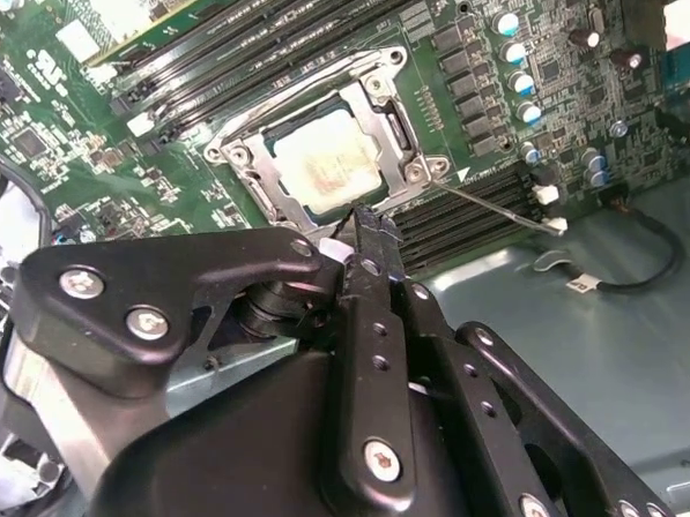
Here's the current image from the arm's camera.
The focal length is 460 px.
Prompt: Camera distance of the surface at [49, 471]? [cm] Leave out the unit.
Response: 24.4

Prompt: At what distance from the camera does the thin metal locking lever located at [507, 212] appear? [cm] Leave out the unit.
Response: 23.7

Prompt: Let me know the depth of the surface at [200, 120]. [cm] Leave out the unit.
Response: 20.6

